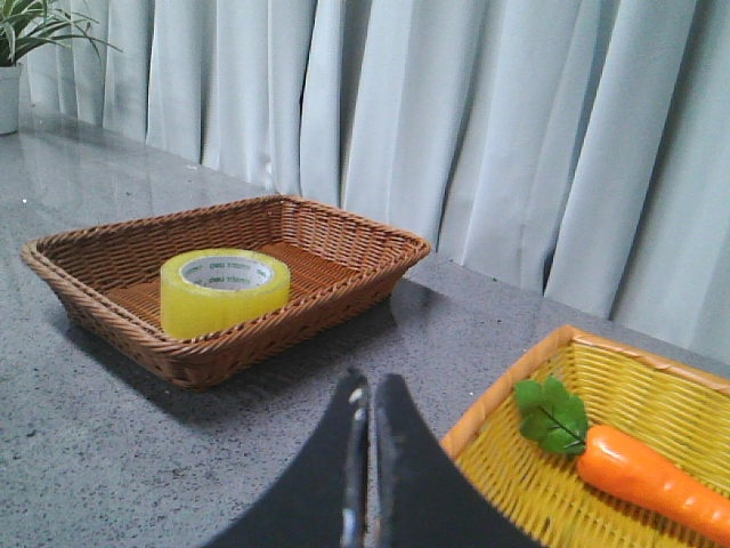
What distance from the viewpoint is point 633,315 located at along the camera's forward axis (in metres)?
0.64

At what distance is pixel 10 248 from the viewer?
63.0cm

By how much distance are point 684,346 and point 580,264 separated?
139 millimetres

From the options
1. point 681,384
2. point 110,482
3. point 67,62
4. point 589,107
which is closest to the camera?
point 110,482

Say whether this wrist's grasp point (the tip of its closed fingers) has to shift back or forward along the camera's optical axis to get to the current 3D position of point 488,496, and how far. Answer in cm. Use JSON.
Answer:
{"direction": "forward", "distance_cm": 20.8}

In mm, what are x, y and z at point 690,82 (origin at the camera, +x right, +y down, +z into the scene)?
(319, -178, 560)

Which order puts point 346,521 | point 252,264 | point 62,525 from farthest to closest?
1. point 252,264
2. point 62,525
3. point 346,521

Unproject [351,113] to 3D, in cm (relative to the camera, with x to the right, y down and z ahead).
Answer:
(-2.6, -21.8, 81.9)

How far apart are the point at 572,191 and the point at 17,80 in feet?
3.43

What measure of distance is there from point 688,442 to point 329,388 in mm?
267

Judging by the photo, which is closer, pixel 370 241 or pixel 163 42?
pixel 370 241

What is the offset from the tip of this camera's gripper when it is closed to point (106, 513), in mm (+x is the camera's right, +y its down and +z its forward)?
(-149, 110, 201)

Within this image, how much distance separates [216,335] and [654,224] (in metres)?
0.48

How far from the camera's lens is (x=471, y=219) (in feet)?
2.35

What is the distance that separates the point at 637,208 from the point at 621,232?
0.03 meters

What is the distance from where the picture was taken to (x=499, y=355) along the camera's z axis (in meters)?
0.54

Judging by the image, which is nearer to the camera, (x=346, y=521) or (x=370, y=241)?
(x=346, y=521)

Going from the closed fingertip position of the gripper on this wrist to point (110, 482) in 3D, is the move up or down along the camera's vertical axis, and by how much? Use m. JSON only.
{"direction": "down", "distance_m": 0.101}

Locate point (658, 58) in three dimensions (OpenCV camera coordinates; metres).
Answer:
(0.285, -0.200, 0.554)

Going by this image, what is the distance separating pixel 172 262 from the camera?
0.49 metres

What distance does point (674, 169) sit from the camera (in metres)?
0.58

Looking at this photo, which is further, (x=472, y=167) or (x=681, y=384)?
(x=472, y=167)

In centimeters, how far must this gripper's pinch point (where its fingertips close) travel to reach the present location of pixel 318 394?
33.8

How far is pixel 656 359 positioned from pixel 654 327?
0.23m

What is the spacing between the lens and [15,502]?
0.32m

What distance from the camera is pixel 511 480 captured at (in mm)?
351

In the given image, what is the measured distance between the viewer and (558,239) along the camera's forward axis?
0.66 m
